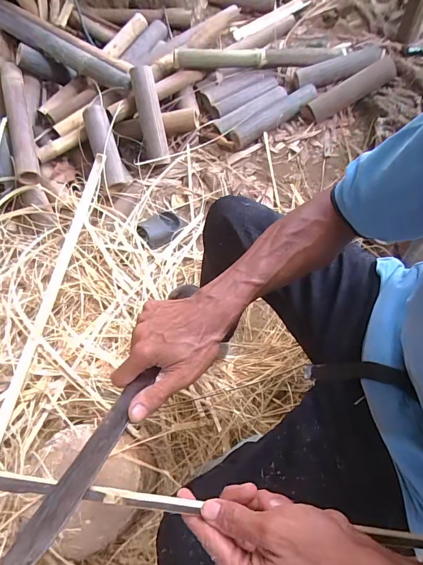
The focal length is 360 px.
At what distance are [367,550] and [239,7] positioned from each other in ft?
6.041

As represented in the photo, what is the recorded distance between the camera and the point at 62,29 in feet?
4.383

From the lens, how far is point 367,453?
45.0 centimetres

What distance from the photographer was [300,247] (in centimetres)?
41.8

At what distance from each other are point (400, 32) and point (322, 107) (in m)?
0.548

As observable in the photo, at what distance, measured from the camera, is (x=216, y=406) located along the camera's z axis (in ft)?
2.940

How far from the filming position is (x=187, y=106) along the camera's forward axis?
4.346ft

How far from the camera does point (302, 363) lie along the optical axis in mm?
927

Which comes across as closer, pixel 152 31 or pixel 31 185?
pixel 31 185

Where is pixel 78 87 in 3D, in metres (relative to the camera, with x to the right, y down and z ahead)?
(-0.479, -0.699, 1.287)

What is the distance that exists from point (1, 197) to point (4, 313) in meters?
0.379

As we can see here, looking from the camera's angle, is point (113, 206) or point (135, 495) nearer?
point (135, 495)

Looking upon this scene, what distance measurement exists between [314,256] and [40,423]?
78.4 cm

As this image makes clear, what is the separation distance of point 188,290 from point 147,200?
776 millimetres

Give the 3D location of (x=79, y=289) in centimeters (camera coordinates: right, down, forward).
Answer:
(-38.4, 2.0, 104.0)

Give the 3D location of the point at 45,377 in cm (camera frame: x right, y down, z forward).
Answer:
(-42.2, 24.1, 90.8)

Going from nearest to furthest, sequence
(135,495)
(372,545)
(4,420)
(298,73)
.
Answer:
(372,545) → (135,495) → (4,420) → (298,73)

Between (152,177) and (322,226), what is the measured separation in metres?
0.946

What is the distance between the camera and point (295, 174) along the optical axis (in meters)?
1.222

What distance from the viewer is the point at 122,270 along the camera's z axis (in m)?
1.059

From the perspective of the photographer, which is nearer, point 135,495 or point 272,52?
point 135,495

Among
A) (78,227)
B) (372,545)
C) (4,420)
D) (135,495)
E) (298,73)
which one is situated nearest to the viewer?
(372,545)

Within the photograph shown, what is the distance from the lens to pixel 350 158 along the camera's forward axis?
121.8 cm
